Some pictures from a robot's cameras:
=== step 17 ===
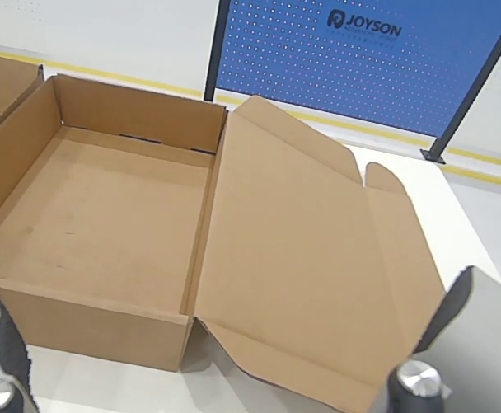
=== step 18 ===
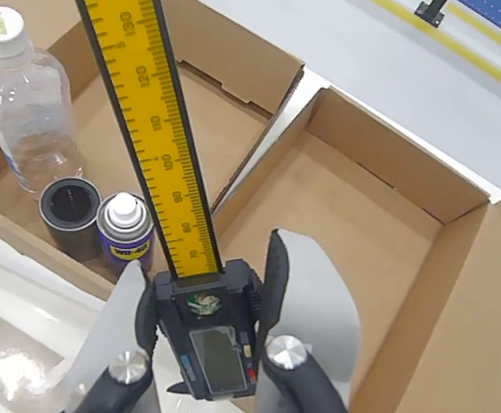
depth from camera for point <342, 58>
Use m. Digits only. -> 1.91
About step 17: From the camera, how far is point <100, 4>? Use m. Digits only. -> 2.21
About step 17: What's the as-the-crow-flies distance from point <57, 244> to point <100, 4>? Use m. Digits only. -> 2.26
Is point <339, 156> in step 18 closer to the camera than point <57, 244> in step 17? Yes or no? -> no
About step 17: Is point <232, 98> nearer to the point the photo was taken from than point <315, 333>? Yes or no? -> no
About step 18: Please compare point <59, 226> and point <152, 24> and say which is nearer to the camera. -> point <152, 24>
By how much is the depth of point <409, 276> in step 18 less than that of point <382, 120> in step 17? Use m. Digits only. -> 2.13
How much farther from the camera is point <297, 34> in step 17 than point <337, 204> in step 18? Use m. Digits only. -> 1.83
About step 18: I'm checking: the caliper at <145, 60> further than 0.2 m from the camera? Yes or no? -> no
